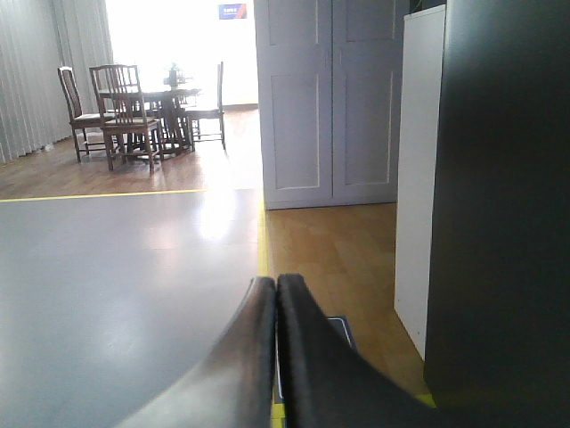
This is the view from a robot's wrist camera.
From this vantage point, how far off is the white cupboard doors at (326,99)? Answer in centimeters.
about 273.4 centimeters
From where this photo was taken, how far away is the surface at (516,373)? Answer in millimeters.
about 834 millimeters
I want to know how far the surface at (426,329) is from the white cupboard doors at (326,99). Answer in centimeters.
about 175.2 centimeters
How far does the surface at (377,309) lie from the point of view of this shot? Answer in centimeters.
about 178.5 centimeters
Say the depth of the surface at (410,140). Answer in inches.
about 56.5 inches
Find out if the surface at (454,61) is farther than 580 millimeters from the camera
yes
